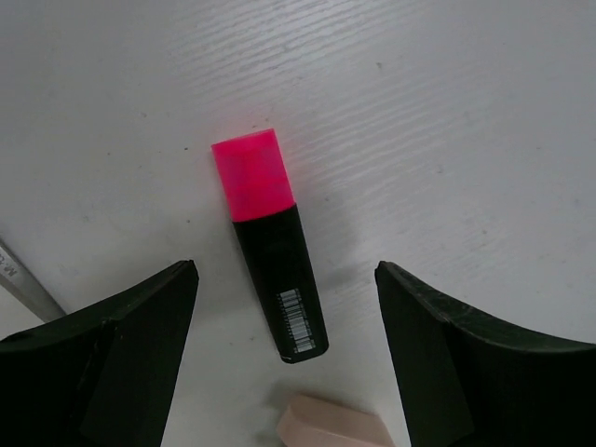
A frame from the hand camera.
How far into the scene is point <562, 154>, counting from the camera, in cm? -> 17.2 centimeters
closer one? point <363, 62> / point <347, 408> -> point <363, 62>
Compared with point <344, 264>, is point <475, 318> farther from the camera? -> no
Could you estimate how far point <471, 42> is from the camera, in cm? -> 15.4 centimeters
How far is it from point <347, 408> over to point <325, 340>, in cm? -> 4.8 centimeters
